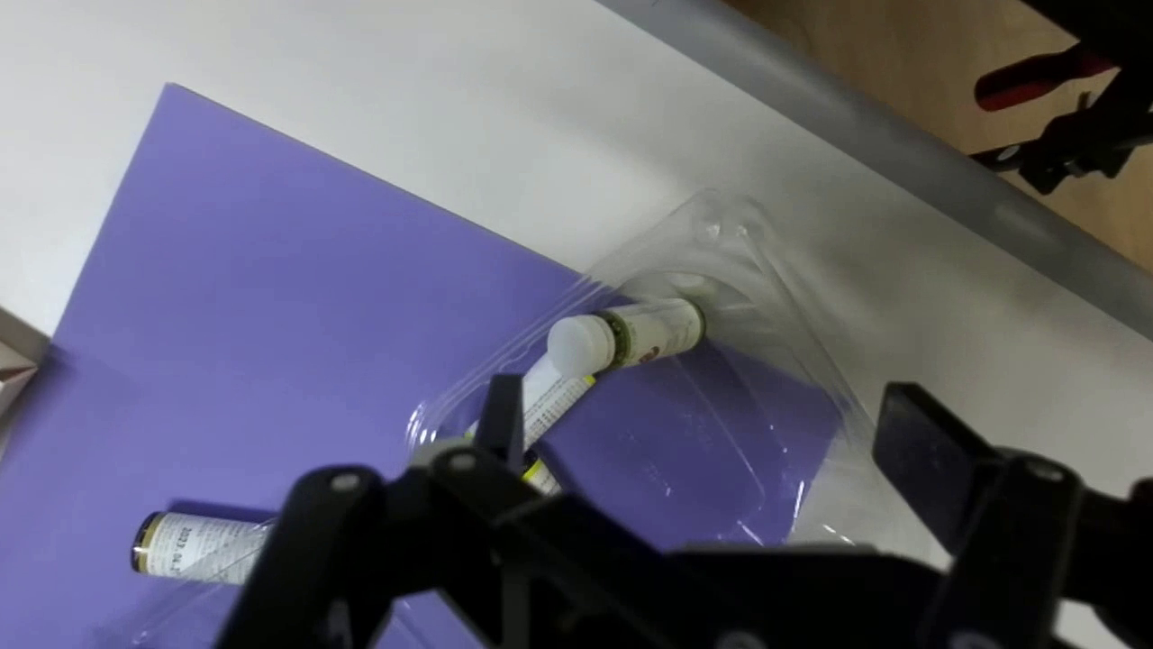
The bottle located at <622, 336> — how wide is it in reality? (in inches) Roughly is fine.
1
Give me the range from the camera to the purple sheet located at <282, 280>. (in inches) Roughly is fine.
11
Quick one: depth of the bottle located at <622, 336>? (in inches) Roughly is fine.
9
